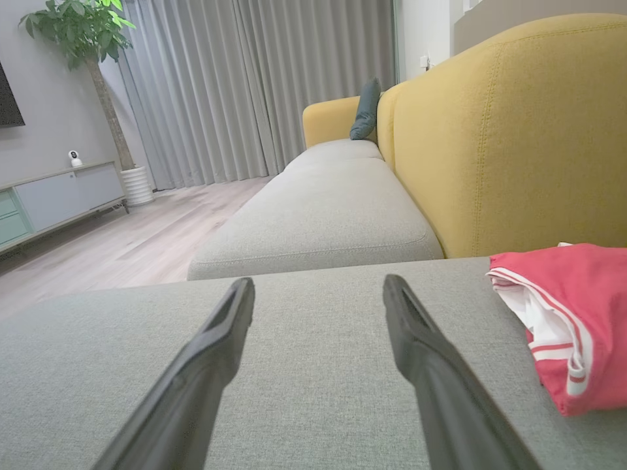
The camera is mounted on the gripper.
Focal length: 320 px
**Compared with point (150, 34), is point (78, 145) farther from the camera? Answer yes or no.**
no

**Work out how far point (19, 197) is from the camera's viewpoint. Measure in centimeters. No need to be exact.**
roughly 206 cm

**Point (594, 212) is how far from the camera? Measure in centimeters. No need to be exact.**
roughly 50 cm

**So is point (83, 343) further from the camera than 85 cm, would you say? Answer yes or no.**
no

**Looking at this photo, what's the depth of point (396, 186)? Measure in centimeters. No need to be exact.**
roughly 103 cm

**Camera-to-point (606, 133) range? Measure in centimeters. No need to be exact.**
roughly 46 cm

**I need the actual distance from point (150, 34) to point (396, 186), not the on-screen one. Measure in centimeters. No need to be exact.**
roughly 385 cm

